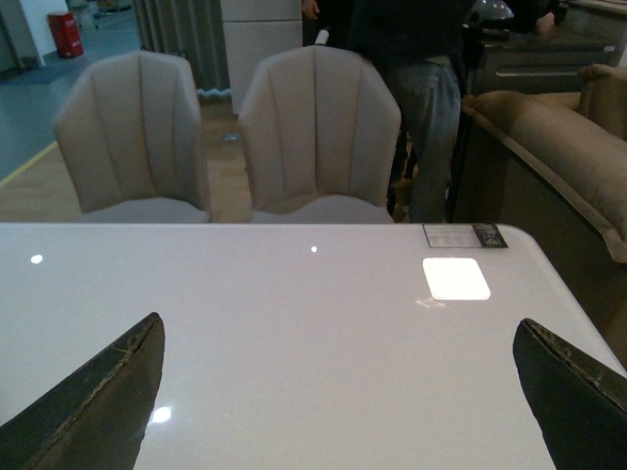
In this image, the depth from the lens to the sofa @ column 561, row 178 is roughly 45.2 inches.
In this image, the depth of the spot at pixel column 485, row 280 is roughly 27.3 inches.
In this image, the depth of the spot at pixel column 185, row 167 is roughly 48.2 inches.
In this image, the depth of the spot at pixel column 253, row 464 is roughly 17.1 inches.
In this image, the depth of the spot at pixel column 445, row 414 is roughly 19.1 inches.
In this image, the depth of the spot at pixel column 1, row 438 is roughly 2.4 inches.
